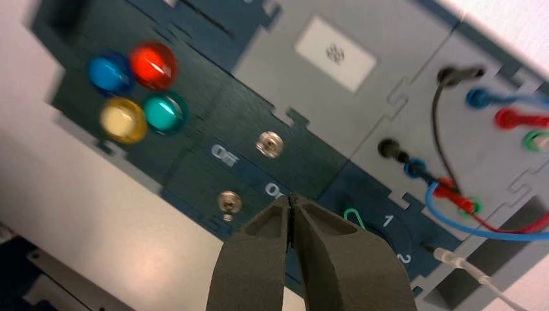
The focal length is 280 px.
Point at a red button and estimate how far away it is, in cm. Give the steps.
Pixel: (153, 61)
Opposite edges: (131, 66), (177, 66)
Span in pixels = 177 - 131 = 46 px
Actual span ≈ 3.0 cm
Depth = focal length × actual span / span in pixels = 280 × 3.0 / 46 = 18.3 cm
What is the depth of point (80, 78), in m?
0.202
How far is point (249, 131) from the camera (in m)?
0.195
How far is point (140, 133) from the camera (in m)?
0.204
